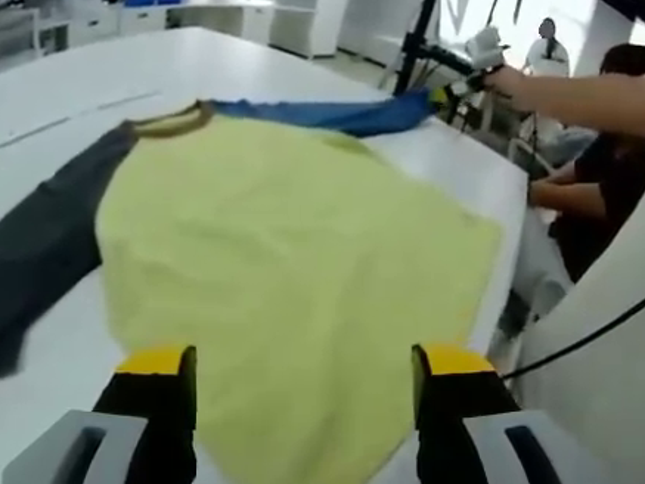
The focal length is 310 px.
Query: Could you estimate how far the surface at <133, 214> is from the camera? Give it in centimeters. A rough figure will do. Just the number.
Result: 23
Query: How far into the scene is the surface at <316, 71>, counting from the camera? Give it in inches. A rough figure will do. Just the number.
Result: 26
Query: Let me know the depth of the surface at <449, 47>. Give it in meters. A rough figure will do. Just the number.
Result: 0.65
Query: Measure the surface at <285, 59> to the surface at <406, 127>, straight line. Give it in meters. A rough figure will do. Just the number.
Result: 0.39
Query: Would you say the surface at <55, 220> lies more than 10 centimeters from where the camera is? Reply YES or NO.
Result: YES
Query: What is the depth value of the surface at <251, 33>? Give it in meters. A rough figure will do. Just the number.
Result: 2.54
